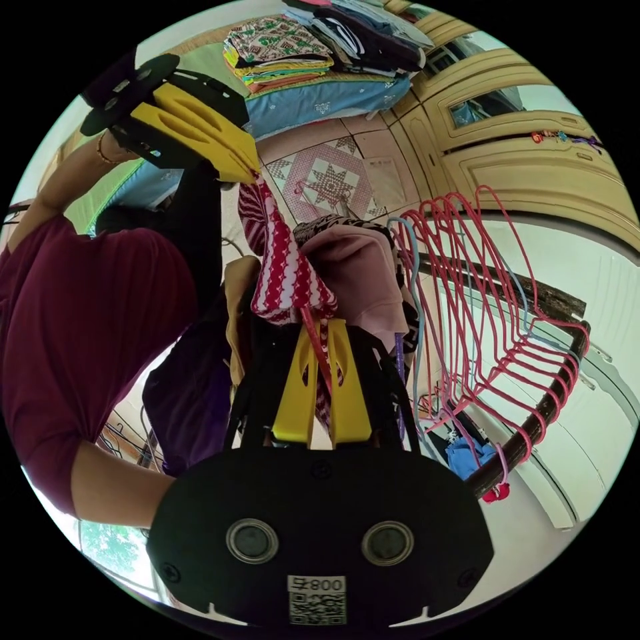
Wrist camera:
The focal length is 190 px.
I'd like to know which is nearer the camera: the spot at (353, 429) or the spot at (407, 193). Pretty sure it's the spot at (353, 429).
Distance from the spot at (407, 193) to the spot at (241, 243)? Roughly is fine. I'd say 1543 mm.
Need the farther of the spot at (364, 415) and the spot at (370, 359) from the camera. The spot at (370, 359) sits farther back.
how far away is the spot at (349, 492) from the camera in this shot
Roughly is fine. It's about 39 mm away.
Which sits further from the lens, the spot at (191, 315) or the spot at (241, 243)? It's the spot at (241, 243).
